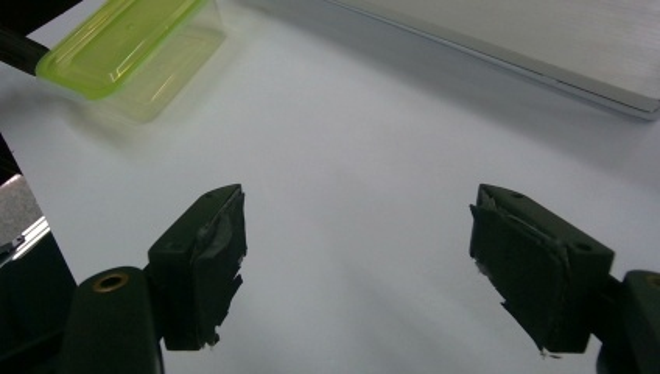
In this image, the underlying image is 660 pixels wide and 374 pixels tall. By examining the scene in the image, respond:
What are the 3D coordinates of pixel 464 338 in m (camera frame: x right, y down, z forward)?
(0.065, 0.073, 0.162)

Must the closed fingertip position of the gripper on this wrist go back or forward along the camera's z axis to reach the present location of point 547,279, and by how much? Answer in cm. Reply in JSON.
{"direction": "back", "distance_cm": 4.2}

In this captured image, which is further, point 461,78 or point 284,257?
point 461,78

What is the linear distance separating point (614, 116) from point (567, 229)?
0.588 feet

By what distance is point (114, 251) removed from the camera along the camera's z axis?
0.760 ft

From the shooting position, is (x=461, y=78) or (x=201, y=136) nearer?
(x=461, y=78)

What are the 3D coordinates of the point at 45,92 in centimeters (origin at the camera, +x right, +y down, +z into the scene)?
(-29.3, -9.7, 34.7)

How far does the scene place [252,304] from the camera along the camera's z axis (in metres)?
0.193

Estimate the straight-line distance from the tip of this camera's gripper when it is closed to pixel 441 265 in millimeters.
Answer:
93

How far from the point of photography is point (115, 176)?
26.7 centimetres

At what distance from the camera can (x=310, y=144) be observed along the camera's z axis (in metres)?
0.241

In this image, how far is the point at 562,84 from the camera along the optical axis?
0.212 meters

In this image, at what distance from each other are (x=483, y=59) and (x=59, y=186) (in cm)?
34.5

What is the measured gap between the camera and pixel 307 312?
184 millimetres

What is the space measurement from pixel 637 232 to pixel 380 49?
0.204 m

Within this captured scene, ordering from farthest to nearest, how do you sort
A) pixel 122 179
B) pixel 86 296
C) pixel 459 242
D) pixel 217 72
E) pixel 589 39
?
pixel 217 72 → pixel 122 179 → pixel 589 39 → pixel 459 242 → pixel 86 296

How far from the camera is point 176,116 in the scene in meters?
0.287

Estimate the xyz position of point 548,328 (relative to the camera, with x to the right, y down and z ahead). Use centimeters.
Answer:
(4.6, 3.0, 7.1)

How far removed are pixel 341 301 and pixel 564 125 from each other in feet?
0.555

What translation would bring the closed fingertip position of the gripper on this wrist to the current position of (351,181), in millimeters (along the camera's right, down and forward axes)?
(5, -10, 107)

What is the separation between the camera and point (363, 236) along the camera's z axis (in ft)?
0.652

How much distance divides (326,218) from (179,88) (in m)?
0.197

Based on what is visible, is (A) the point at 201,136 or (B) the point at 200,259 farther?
(A) the point at 201,136

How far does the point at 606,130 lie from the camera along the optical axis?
196 mm

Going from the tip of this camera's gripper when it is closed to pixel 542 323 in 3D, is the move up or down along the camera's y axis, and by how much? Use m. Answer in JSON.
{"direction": "down", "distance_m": 0.023}

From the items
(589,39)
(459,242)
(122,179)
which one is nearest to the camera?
(459,242)

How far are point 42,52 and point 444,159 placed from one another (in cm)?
34.7
